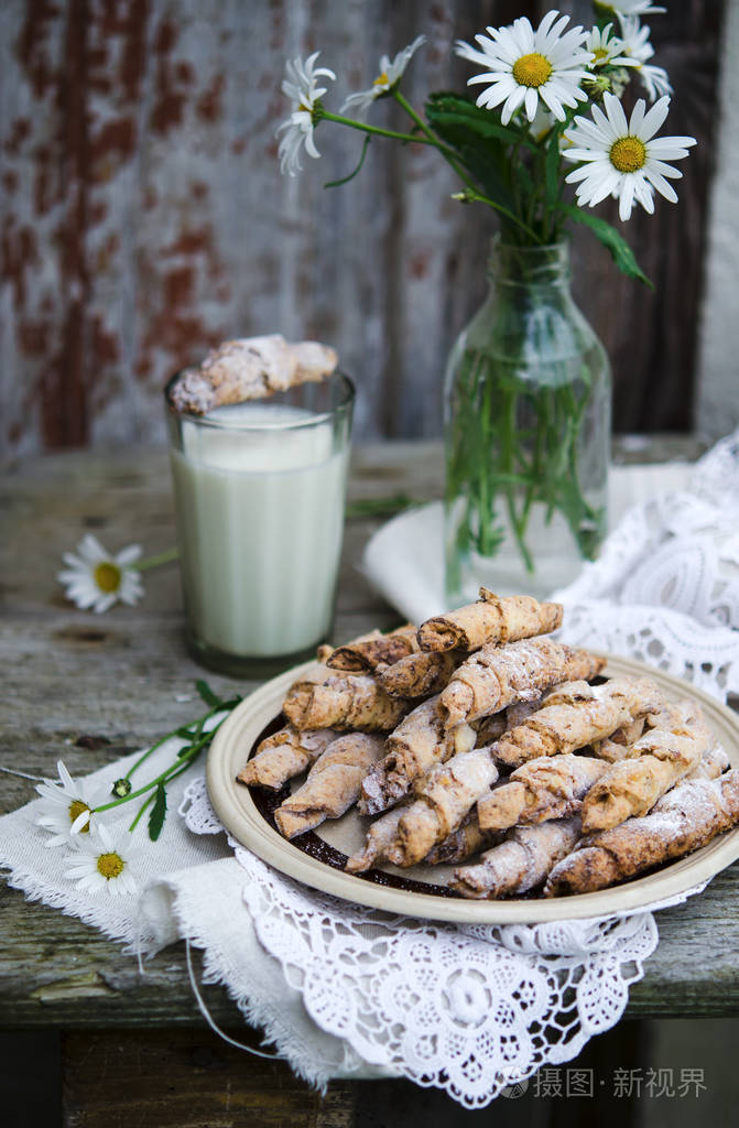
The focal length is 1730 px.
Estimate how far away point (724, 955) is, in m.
0.737
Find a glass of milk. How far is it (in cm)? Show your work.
Pixel: (262, 522)
Endpoints: (241, 673), (278, 393)
Size in pixels = √((278 − 241)² + (673 − 393)²) = 282 px
True size ≈ 15.2 cm
Depth = focal length × true size ÷ size in pixels = 1730 × 15.2 ÷ 282 = 93.2 cm
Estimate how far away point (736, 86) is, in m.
1.245
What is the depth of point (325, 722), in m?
0.781
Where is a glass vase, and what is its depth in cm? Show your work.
Pixel: (525, 434)
Endpoints: (512, 594), (536, 248)
Size in pixels = √((536 − 512)² + (594 − 248)²) = 347 px
True size ≈ 19.2 cm
Depth = focal length × true size ÷ size in pixels = 1730 × 19.2 ÷ 347 = 95.7 cm
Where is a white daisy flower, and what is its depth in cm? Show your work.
Pixel: (530, 66)
Endpoints: (467, 80), (589, 61)
Size in pixels = √((589 − 467)² + (80 − 61)²) = 123 px
True size ≈ 5.8 cm
Depth = focal length × true size ÷ size in pixels = 1730 × 5.8 ÷ 123 = 81.6 cm
